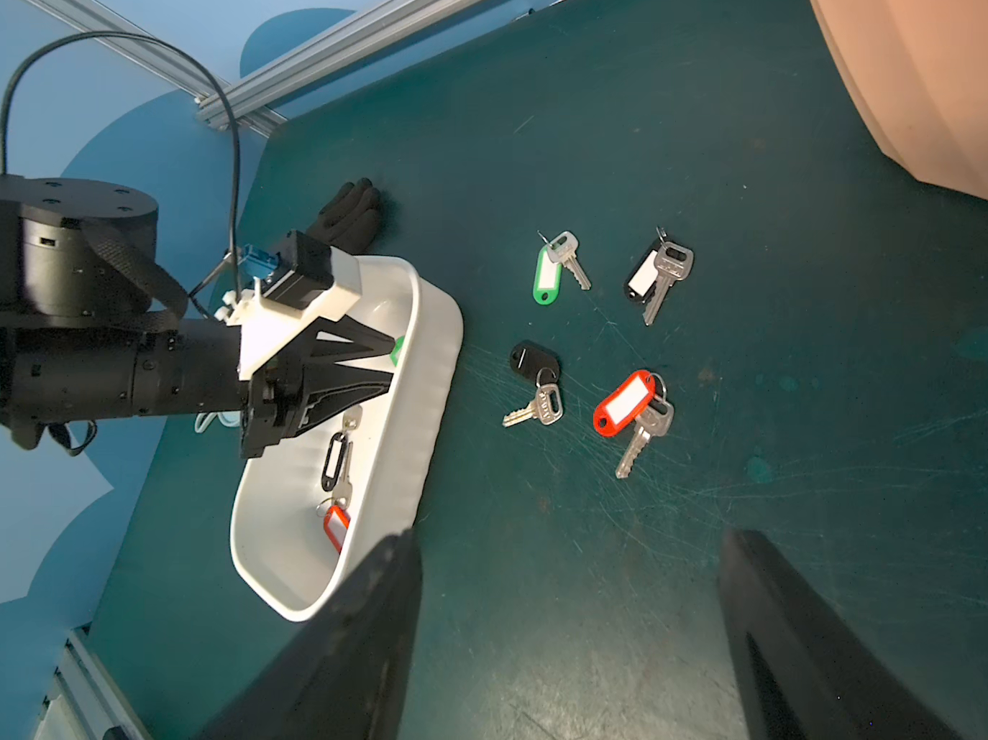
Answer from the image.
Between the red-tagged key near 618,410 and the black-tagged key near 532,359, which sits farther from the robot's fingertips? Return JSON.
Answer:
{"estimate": "black-tagged key"}
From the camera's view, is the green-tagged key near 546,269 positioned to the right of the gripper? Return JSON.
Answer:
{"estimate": false}
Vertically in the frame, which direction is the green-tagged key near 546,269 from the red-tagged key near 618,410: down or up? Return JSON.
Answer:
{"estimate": "up"}
